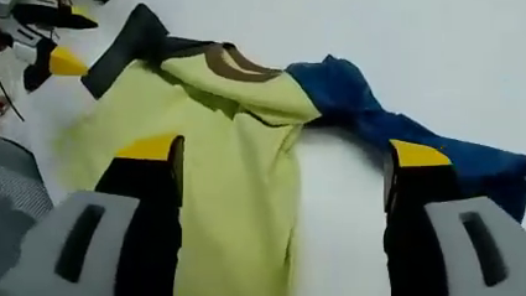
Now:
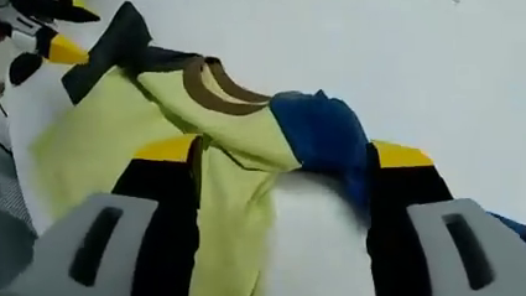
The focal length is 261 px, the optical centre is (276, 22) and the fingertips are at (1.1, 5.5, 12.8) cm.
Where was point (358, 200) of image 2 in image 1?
[372, 141]
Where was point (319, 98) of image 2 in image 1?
[328, 63]
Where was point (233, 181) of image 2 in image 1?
[262, 137]
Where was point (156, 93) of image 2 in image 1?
[181, 75]
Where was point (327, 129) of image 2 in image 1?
[339, 84]
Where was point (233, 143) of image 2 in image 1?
[260, 103]
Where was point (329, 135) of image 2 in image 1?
[341, 88]
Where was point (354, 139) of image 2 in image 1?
[361, 87]
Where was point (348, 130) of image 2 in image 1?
[355, 83]
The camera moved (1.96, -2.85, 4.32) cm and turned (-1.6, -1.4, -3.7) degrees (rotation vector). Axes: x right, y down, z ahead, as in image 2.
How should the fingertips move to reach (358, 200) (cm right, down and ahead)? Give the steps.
In image 1: (372, 141)
Lens distortion: too large to triangulate
Estimated depth ≈ 15.0 cm
Right of the camera ≈ 5.9 cm
Down from the camera ≈ 12.8 cm
From the fingertips = (right, down, depth) - fingertips = (5.9, 12.8, 15.0) - (1.1, 5.5, 12.8) = (4.8, 7.3, 2.2) cm
Between the fingers? no
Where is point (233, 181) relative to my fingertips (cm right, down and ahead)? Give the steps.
In image 1: (262, 137)
Lens distortion: too large to triangulate
Estimated depth ≈ 17.5 cm
Right of the camera ≈ -3.4 cm
Down from the camera ≈ 12.4 cm
From the fingertips = (right, down, depth) - fingertips = (-3.4, 12.4, 17.5) - (1.1, 5.5, 12.8) = (-4.5, 6.9, 4.7) cm
Between the fingers? no
